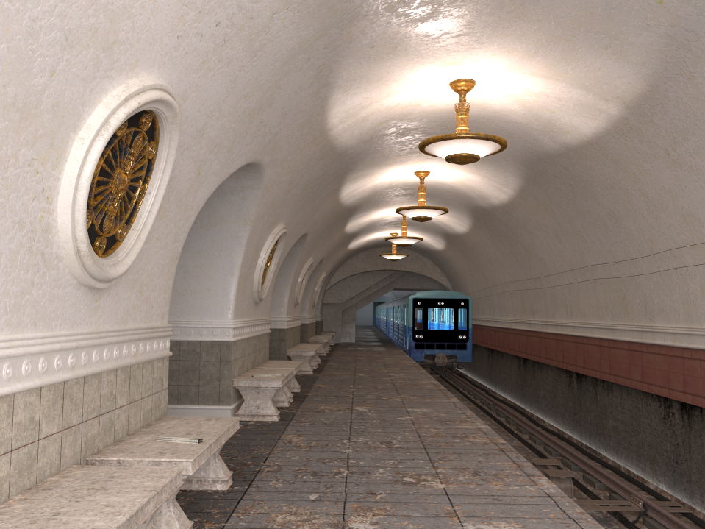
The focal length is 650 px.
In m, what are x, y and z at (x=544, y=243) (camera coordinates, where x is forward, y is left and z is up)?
(12.64, -3.72, 0.41)

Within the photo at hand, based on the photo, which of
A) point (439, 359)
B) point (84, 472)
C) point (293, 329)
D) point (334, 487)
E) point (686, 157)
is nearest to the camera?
point (84, 472)

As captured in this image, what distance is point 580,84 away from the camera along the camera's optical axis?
692 centimetres

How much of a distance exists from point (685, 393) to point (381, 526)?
5535 mm

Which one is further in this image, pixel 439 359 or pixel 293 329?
pixel 439 359

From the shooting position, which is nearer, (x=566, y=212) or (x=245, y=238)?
(x=245, y=238)

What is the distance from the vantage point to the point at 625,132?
7329 mm

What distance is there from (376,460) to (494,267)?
12356 mm

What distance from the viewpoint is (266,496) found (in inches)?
188

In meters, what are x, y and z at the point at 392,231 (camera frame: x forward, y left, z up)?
(21.45, -1.33, 1.09)

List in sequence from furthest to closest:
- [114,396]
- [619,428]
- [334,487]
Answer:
[619,428] → [334,487] → [114,396]

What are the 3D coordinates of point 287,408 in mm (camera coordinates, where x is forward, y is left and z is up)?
(9059, 898, -1999)

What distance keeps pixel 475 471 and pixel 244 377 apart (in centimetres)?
366

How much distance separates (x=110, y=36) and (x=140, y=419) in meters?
2.72

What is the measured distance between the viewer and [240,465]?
5.72 metres

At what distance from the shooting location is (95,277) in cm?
359

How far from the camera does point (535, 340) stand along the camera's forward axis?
48.8 ft

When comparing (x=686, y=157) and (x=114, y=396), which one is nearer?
(x=114, y=396)

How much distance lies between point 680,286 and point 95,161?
7.25m

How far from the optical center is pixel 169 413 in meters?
7.94

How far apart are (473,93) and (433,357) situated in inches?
624

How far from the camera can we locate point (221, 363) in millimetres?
7985

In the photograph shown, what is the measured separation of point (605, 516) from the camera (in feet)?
26.7
